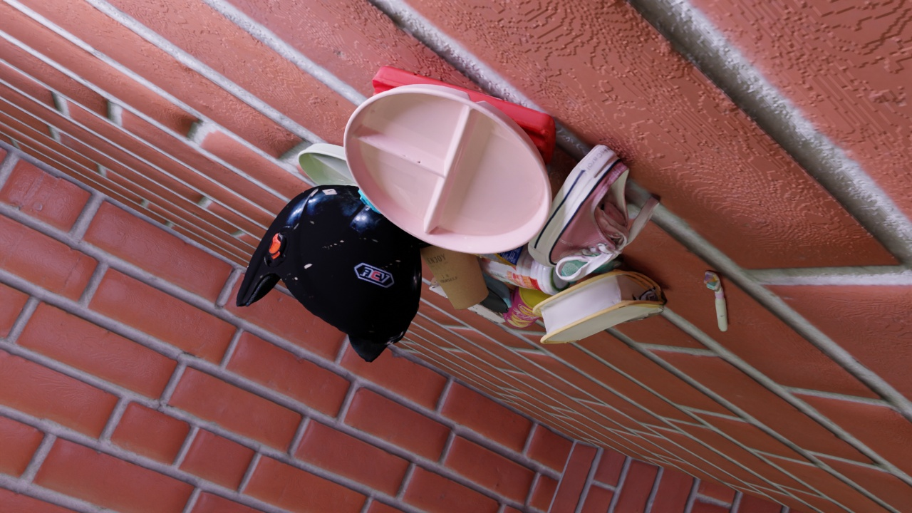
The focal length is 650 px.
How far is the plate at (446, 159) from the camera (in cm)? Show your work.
Opposite edges: (348, 166), (545, 166)
Real size across the view: about 20.8 cm
Size in pixels = 545 - 348 = 197 px
Depth = focal length * real size / size in pixels = 650 * 20.8 / 197 = 68.6 cm
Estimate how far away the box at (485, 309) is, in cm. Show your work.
Opposite edges: (430, 282), (505, 319)
Real size across the view: about 16.6 cm
Size in pixels = sqrt((505 - 430)^2 + (319 - 282)^2) = 84 px
Depth = focal length * real size / size in pixels = 650 * 16.6 / 84 = 128.5 cm
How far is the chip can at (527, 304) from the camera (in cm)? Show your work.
Opposite edges: (533, 289), (518, 328)
Real size across the view: about 7.4 cm
Size in pixels = sqrt((533 - 518)^2 + (328 - 289)^2) = 42 px
Depth = focal length * real size / size in pixels = 650 * 7.4 / 42 = 114.5 cm
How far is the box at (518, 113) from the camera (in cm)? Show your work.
Opposite edges: (378, 69), (555, 142)
Real size across the view: about 20.8 cm
Size in pixels = sqrt((555 - 378)^2 + (142 - 69)^2) = 191 px
Depth = focal length * real size / size in pixels = 650 * 20.8 / 191 = 70.8 cm
